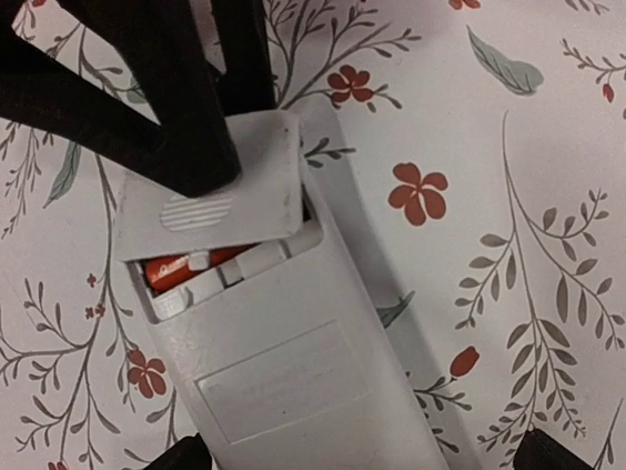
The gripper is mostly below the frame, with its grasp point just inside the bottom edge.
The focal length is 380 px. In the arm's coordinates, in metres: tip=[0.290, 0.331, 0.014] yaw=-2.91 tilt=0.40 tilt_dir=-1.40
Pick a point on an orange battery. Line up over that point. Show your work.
Orange battery: at (169, 271)
Where the gripper would land: (361, 460)
Offset right in the image ≈ -0.044 m
Offset up in the image ≈ 0.052 m
Image right, in the arm's axes = (cos(yaw), sin(yaw)) = (cos(-2.91), sin(-2.91)) = (-0.973, -0.230)
Image up, in the arm's axes = (-sin(yaw), cos(yaw)) = (0.230, -0.973)
Move = offset right × image right + offset up × image up = -0.044 × (-0.973, -0.230) + 0.052 × (0.230, -0.973) = (0.055, -0.040) m
New position = tip + move = (0.290, 0.331) + (0.055, -0.040) = (0.345, 0.291) m
Distance to move = √(0.055² + (-0.040)²) = 0.068 m
Already lined up (within 0.02 m)? 0.068 ≥ 0.02, so no
